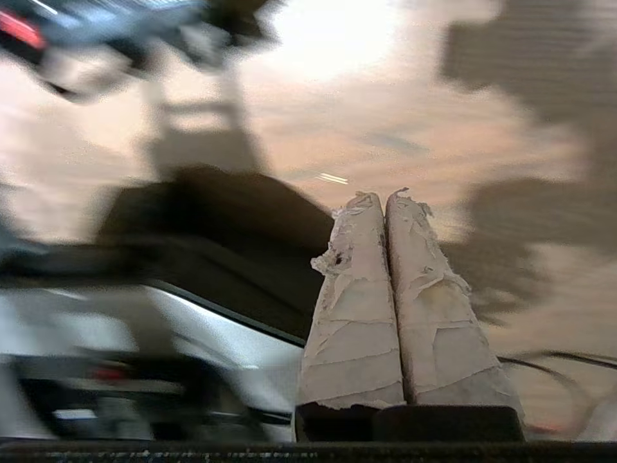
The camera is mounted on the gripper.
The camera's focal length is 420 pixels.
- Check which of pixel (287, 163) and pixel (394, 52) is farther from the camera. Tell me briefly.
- Of the pair pixel (287, 163) and pixel (394, 52), the one farther out is pixel (287, 163).
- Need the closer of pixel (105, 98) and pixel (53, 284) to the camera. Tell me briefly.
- Out of pixel (105, 98) and pixel (53, 284), closest to the camera is pixel (53, 284).
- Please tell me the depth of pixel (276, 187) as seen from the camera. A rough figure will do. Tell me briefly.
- The depth of pixel (276, 187) is 59 cm.
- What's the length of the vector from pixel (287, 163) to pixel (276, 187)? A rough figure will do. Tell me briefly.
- The 3D distance between pixel (287, 163) and pixel (276, 187) comes to 4 cm.
